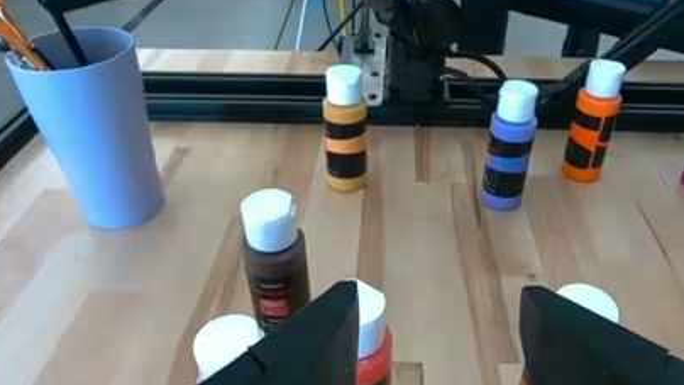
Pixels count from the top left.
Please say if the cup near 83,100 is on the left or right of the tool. left
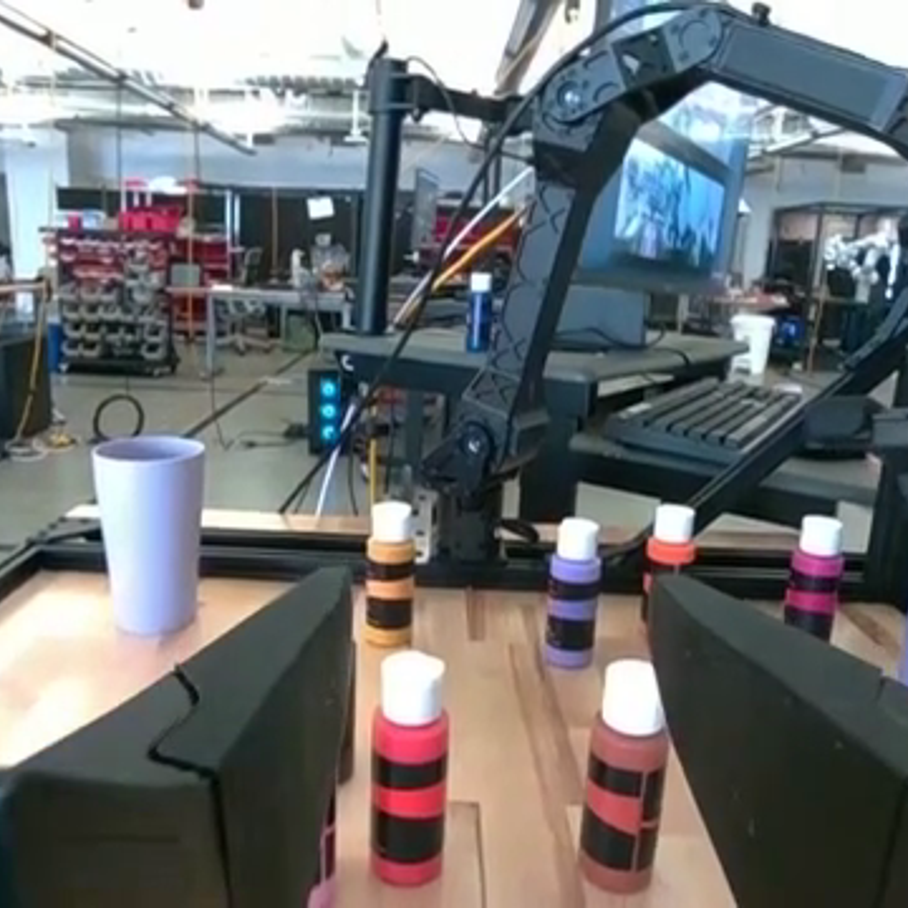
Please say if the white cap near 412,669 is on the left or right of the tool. left
